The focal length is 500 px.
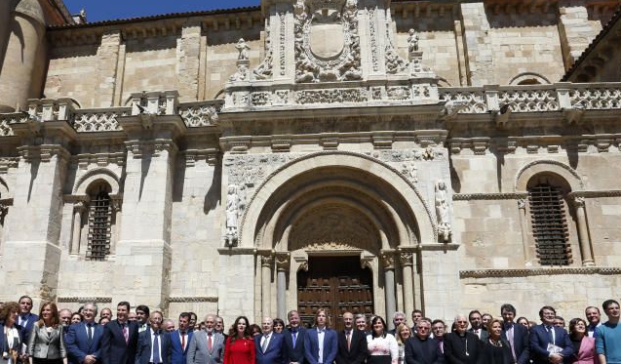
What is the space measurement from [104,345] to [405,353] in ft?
15.6

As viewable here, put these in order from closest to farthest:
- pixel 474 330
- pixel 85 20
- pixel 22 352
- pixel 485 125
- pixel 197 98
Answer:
pixel 22 352 < pixel 474 330 < pixel 485 125 < pixel 197 98 < pixel 85 20

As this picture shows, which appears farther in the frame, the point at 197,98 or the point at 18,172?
the point at 197,98

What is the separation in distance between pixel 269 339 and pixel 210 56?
16329mm

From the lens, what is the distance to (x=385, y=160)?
48.6 feet

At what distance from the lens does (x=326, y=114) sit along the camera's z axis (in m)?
15.1

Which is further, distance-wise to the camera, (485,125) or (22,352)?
(485,125)

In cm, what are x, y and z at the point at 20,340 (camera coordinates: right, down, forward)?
(-442, 241, 709)

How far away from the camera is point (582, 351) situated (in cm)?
846

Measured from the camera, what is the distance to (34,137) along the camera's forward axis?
52.2ft

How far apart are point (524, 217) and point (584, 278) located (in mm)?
2276

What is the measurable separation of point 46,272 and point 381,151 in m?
10.7

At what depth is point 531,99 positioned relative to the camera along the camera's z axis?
657 inches

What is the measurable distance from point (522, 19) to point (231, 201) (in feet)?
51.3

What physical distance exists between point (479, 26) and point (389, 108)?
8.93 m

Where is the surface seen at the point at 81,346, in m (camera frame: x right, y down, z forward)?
(-3.64, 2.61, 7.47)

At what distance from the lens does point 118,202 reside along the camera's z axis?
15917 millimetres

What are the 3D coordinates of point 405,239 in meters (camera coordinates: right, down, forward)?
(2.58, 1.62, 14.28)

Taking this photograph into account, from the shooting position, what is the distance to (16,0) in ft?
67.9

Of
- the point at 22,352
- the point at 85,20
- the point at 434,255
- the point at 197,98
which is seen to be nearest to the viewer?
the point at 22,352

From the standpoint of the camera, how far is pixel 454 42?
71.5 feet

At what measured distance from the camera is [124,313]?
7902 millimetres

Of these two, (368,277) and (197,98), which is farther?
(197,98)
